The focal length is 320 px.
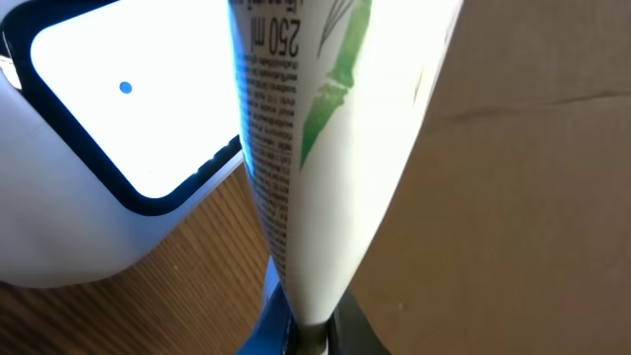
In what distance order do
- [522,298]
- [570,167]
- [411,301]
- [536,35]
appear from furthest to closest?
[411,301]
[522,298]
[570,167]
[536,35]

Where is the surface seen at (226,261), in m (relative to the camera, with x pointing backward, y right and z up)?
(-0.244, -0.066, -0.066)

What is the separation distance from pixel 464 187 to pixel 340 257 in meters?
0.205

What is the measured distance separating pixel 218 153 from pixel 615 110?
0.736ft

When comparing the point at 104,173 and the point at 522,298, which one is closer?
the point at 104,173

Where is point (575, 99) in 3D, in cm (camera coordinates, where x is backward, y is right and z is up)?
(-18.8, 15.6, 4.6)

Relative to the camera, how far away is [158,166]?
0.115m

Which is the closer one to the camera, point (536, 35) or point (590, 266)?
point (536, 35)

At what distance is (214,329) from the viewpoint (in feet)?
0.738

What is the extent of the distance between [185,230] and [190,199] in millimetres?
96

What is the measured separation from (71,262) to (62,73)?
0.203ft

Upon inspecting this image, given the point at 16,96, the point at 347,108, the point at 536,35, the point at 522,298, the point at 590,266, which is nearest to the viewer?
the point at 347,108

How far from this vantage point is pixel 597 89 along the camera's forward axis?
7.18 inches

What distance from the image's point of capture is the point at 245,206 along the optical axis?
27.4 centimetres

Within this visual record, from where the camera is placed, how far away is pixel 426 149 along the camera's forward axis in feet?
0.760

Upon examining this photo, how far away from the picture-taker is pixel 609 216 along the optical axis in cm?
21.8

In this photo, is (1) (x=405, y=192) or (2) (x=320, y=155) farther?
(1) (x=405, y=192)

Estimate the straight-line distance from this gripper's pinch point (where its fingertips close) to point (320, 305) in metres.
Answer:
0.027

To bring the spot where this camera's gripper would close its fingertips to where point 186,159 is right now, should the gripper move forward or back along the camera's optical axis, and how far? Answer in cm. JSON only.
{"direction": "forward", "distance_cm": 2.9}

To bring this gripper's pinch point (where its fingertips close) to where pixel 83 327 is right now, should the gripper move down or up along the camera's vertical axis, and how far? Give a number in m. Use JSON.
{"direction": "down", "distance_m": 0.036}

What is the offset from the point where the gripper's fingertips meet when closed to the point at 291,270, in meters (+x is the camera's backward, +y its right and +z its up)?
(0.028, -0.004, 0.015)

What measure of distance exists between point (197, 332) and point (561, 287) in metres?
0.286

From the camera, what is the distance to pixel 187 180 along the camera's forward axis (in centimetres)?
12.3

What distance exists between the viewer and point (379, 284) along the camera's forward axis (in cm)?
32.5

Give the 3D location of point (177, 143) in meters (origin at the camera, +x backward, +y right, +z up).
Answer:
(-0.121, -0.051, 0.012)

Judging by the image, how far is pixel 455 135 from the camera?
0.220 meters

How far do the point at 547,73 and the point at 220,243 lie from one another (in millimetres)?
241
